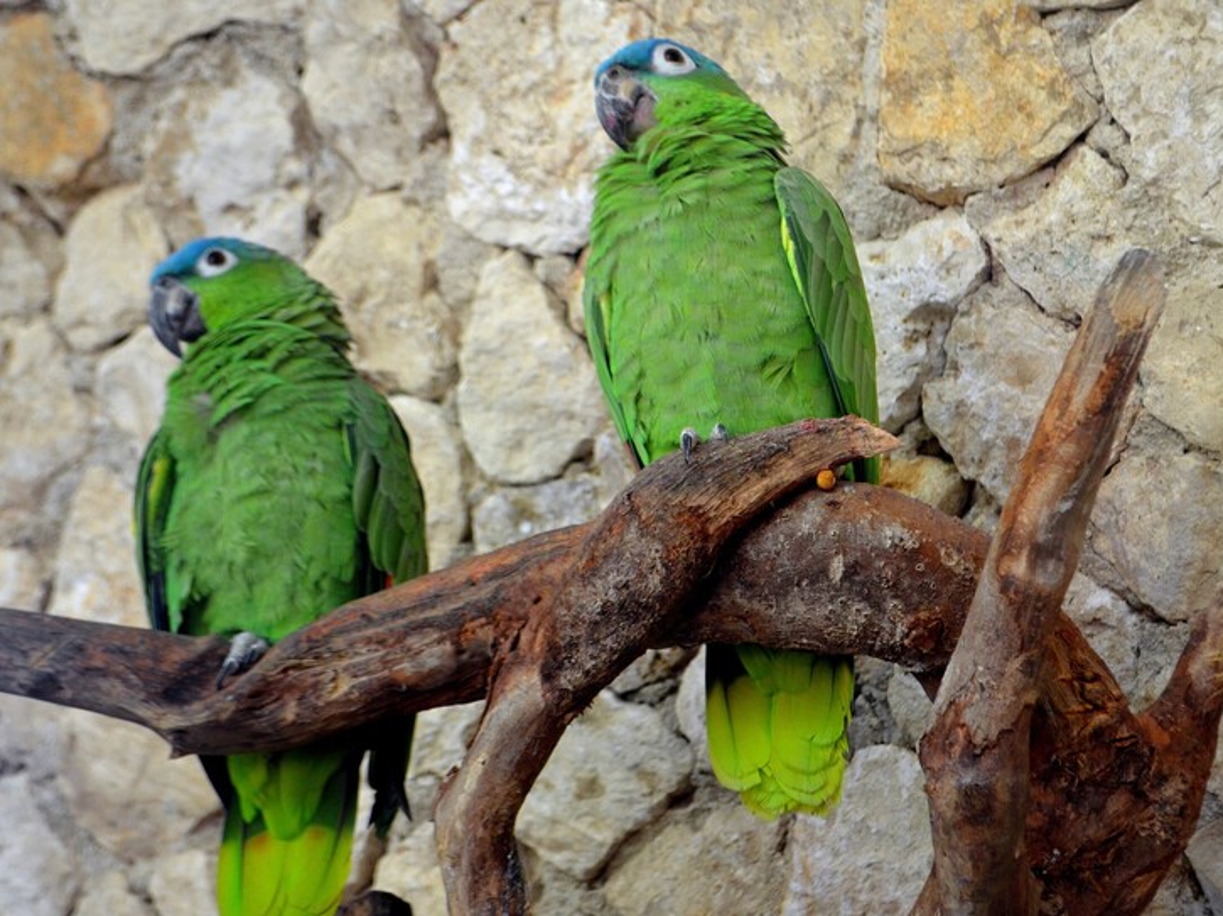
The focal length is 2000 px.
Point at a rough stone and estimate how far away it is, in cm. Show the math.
Position in the image: (523, 380)
Edge pixels: (503, 253), (540, 479)
Size in pixels = sqrt((540 - 503)^2 + (479 - 253)^2) = 229 px
Actual size: about 13.1 cm
Depth = focal length * actual size / size in pixels = 2000 * 13.1 / 229 = 114.4 cm
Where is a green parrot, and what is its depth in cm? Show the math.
Position in the image: (727, 356)
Edge pixels: (680, 46), (802, 808)
Size in pixels = sqrt((802 - 680)^2 + (808 - 46)^2) = 772 px
Actual size: about 35.2 cm
Depth = focal length * actual size / size in pixels = 2000 * 35.2 / 772 = 91.2 cm
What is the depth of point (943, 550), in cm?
82.1
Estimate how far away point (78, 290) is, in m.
1.266
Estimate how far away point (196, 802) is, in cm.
117.6
